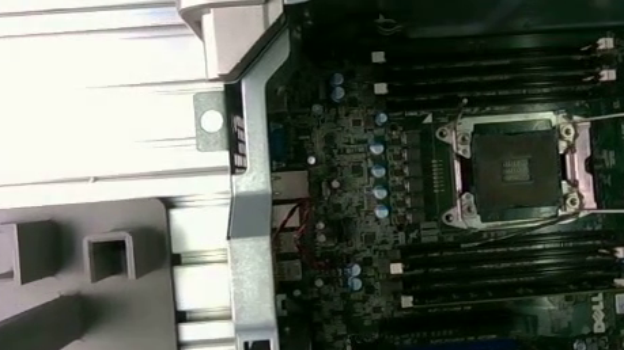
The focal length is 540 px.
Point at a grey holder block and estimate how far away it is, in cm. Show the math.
Location: (37, 255)
Endpoints: (16, 223), (16, 284)
Apparent span = 284 - 223 = 61 px
Real span ≈ 3.7 cm
Depth = focal length · real span / apparent span = 540 · 3.7 / 61 = 32.8 cm
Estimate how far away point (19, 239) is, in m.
0.326
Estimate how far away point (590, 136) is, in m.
0.350
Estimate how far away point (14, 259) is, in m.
0.324
